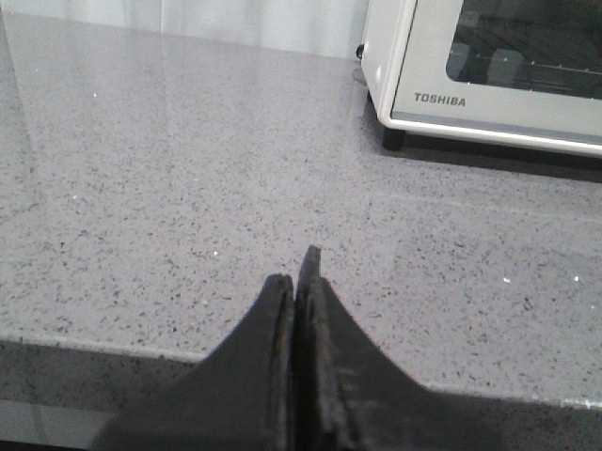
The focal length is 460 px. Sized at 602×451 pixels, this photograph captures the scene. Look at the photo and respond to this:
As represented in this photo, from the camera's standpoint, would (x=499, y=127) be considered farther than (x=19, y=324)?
Yes

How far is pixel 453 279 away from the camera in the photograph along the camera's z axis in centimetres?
24.7

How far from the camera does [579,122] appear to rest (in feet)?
1.196

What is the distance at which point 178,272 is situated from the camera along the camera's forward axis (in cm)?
22.6

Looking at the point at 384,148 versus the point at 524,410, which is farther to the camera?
the point at 384,148

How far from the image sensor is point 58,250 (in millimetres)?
231

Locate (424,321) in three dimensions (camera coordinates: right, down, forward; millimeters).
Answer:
(57, 54, 215)

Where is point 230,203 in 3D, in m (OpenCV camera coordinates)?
(-0.045, -0.001, 0.291)

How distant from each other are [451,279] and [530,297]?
40 mm

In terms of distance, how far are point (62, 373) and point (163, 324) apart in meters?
0.042

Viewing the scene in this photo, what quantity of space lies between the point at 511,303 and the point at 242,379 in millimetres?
202

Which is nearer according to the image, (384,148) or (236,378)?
(236,378)

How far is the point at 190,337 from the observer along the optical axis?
0.191 m

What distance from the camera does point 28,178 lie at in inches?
11.34

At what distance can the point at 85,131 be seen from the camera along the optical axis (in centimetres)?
36.4

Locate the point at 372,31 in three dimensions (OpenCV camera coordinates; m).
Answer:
(0.075, -0.184, 0.493)

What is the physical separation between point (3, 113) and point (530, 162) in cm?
44.7

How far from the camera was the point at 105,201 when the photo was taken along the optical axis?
0.275 meters

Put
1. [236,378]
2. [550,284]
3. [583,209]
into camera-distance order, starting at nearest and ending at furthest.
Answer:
1. [236,378]
2. [550,284]
3. [583,209]

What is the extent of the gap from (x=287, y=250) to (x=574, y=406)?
0.478 feet

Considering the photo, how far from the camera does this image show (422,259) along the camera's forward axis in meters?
0.260

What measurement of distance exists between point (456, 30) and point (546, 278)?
19.1 cm

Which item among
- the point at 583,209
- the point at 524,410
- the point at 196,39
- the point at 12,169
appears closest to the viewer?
the point at 524,410
